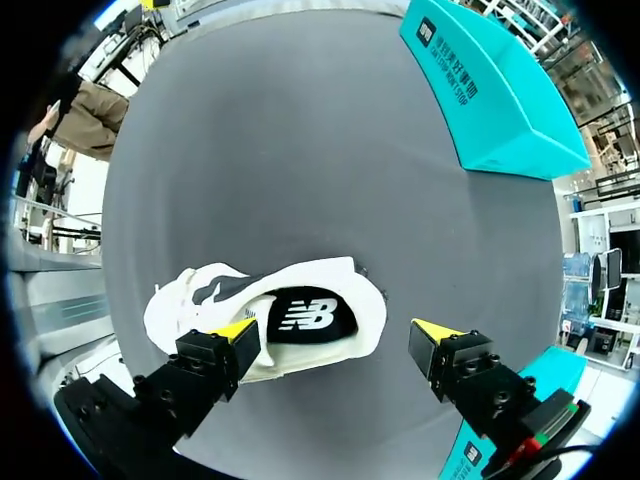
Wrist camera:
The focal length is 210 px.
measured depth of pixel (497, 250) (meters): 0.250
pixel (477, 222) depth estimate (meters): 0.249
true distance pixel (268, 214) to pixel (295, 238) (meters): 0.043
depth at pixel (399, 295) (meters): 0.239
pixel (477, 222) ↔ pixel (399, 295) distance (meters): 0.156
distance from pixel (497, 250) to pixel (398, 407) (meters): 0.279
